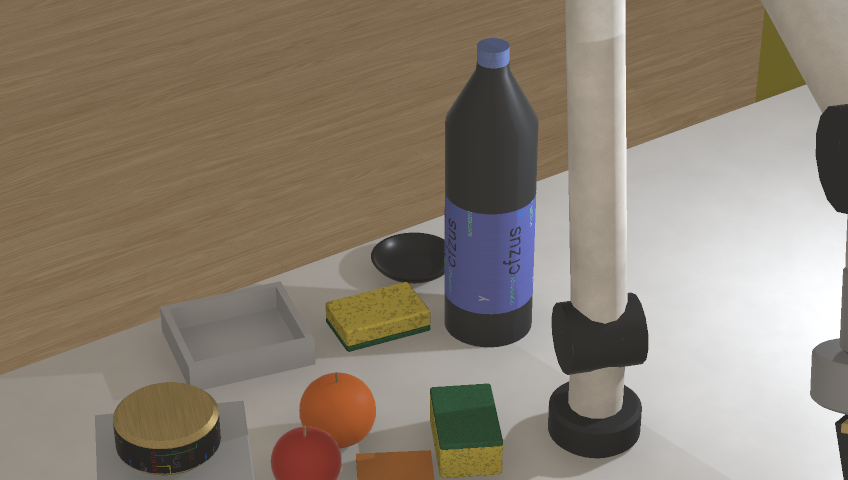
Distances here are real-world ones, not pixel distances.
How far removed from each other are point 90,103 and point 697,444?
2.529m

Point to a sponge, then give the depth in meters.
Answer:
(377, 316), 1.952 meters

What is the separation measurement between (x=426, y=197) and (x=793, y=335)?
1880mm

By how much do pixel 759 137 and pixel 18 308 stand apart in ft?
5.399

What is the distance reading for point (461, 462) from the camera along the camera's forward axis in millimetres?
1772

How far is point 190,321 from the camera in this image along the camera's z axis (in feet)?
6.471

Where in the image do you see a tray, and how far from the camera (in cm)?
(237, 336), 196.1 cm

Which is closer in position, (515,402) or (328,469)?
(328,469)

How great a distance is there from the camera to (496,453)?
1.770 m

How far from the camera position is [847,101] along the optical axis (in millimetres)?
1189

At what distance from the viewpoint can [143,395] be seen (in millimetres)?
1608

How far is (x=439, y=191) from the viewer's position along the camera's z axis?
3.821 metres

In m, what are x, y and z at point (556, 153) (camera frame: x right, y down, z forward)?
(0.264, -0.173, 3.942)

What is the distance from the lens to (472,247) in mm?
1891

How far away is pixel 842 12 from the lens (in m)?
1.227

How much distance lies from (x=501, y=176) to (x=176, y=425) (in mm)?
434

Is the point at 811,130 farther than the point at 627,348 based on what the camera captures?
Yes

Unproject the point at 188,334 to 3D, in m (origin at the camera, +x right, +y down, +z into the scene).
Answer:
(-0.234, 0.094, 1.964)
